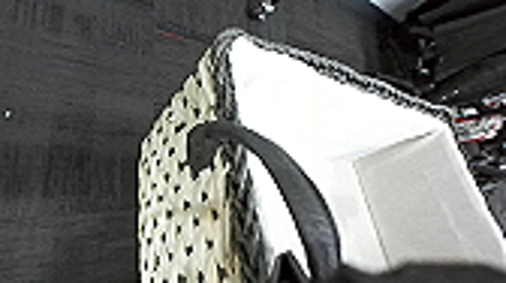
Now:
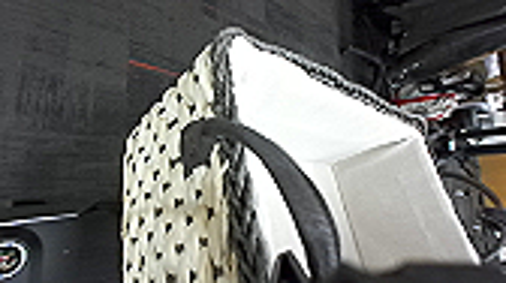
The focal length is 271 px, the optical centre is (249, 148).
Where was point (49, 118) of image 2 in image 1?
[77, 197]
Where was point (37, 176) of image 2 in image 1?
[65, 261]
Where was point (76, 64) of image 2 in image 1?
[103, 135]
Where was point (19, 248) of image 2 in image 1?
out of view
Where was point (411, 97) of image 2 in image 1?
hidden
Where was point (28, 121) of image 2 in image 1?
[56, 203]
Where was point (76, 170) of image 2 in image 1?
[105, 248]
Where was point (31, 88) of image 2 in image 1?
[59, 168]
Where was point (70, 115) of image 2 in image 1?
[98, 190]
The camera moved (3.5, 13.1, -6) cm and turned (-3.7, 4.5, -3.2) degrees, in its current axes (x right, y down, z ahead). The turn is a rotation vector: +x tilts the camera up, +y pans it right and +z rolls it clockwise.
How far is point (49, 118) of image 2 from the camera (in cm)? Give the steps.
Match in image 1: (77, 197)
Lens distortion: small
Without the rotation = (77, 197) rotated by (3.7, -4.5, 3.2) degrees = (45, 171)
Parallax in y = 171 − 118 = 53 px
Pixels from centre = 171 − 148 = 23 px
Depth = (focal length × move down − pixels from centre × move ahead) / parallax = (271 × 13.1 − 23 × (-6)) / 53 = (3550.1 − (-138)) / 53 = 3688.1 / 53 = 69.6 cm
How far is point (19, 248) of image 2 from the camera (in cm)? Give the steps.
Match in image 1: out of view, so can't triangulate
Estimated depth ≈ 44.3 cm
